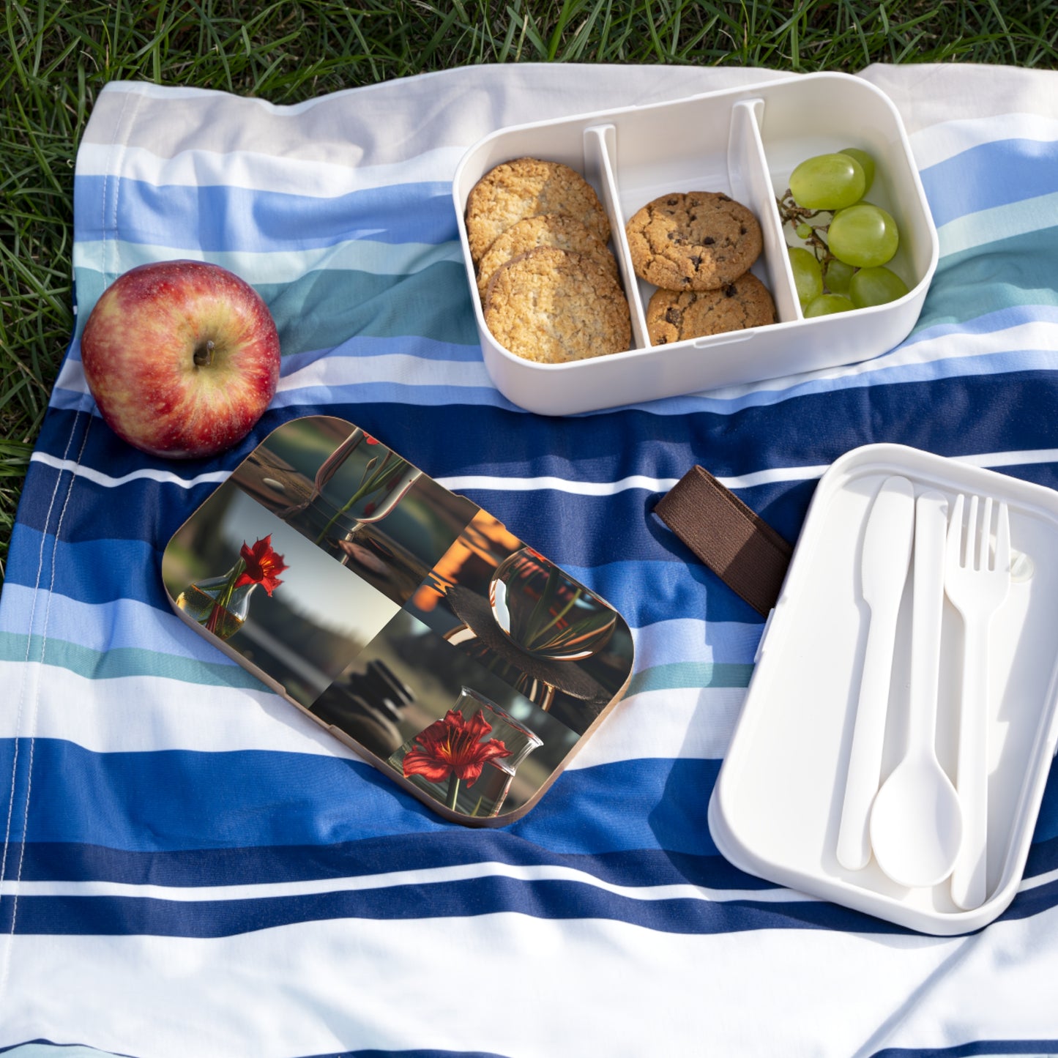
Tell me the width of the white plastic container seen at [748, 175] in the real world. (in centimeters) Just about 11.5 centimeters.
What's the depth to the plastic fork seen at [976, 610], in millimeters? Close to 597 millimeters.
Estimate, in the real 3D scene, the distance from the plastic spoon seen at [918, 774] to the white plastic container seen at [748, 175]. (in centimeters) ~24.7 centimeters
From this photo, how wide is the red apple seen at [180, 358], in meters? Somewhere near 0.076 meters.
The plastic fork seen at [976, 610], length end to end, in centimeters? About 15.0 centimeters, I think.
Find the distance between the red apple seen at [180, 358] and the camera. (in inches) I'd say 24.3 inches.
